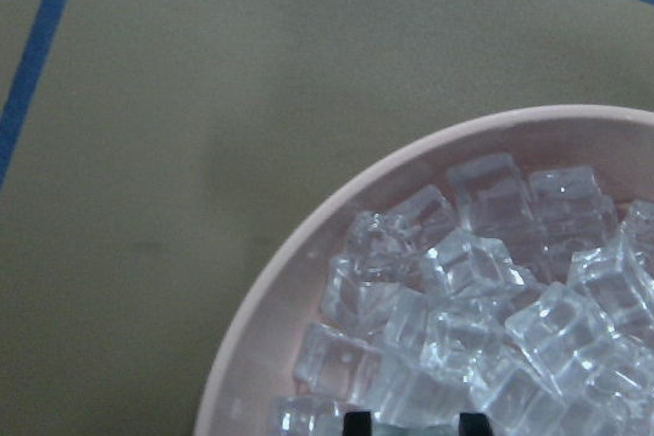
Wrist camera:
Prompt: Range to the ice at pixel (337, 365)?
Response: 7.8 inches.

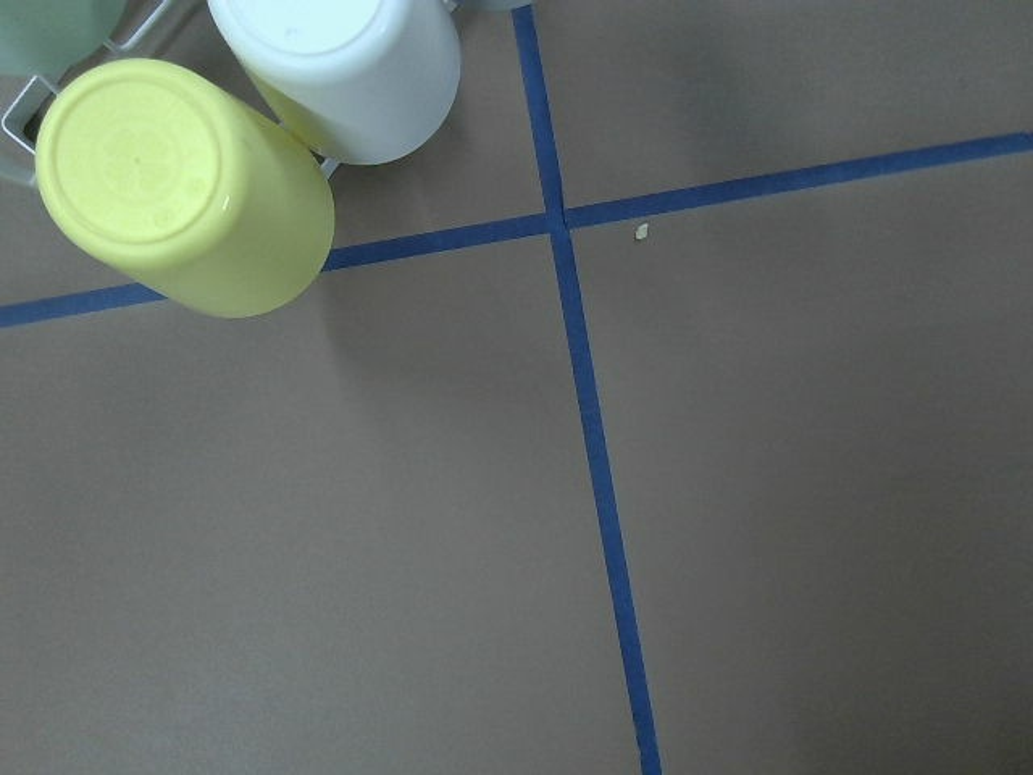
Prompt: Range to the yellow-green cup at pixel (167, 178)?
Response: 7.9 inches.

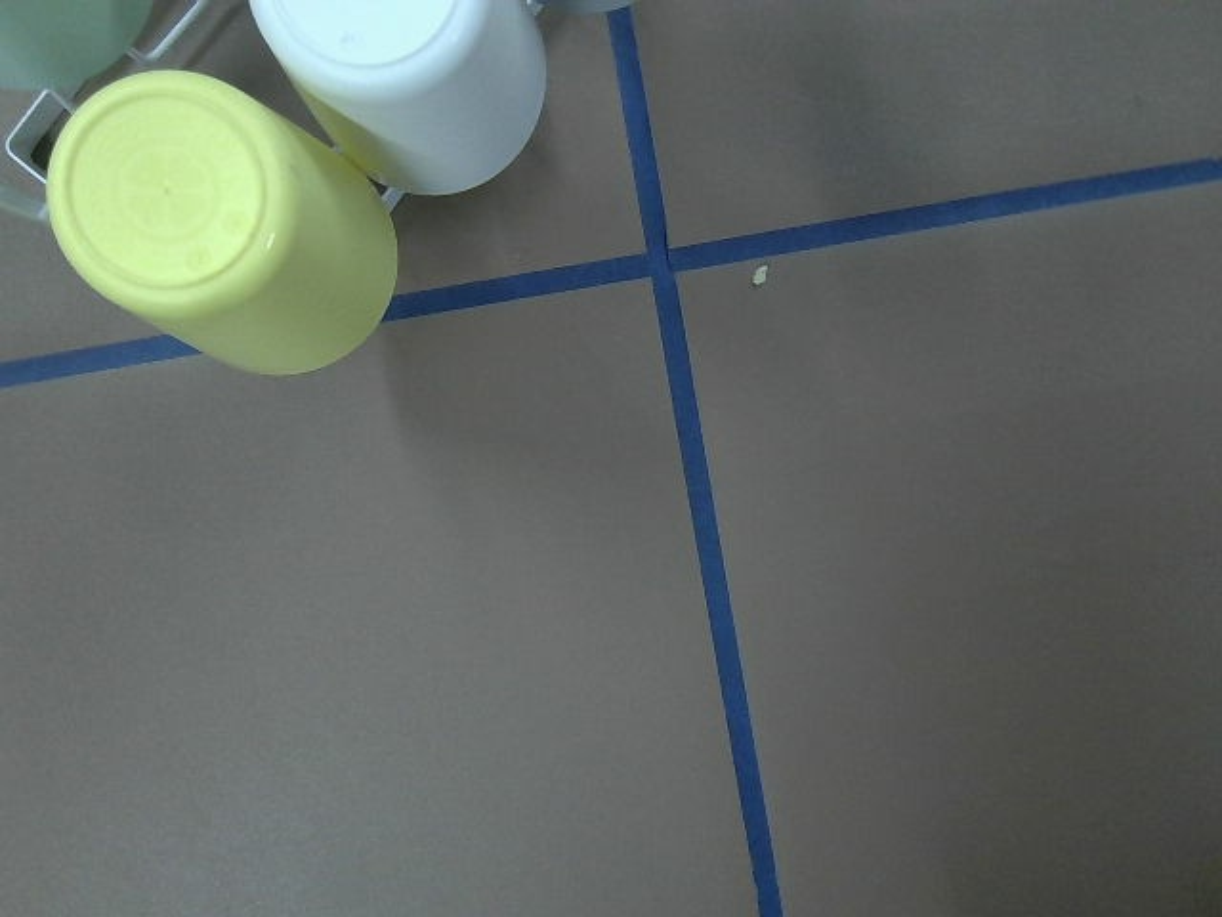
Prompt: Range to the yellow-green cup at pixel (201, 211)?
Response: 8.0 inches.

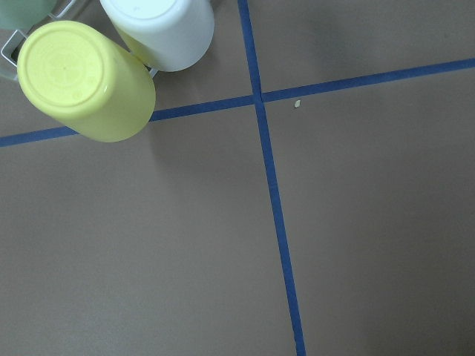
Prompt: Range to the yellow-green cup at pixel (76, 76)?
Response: 7.8 inches.

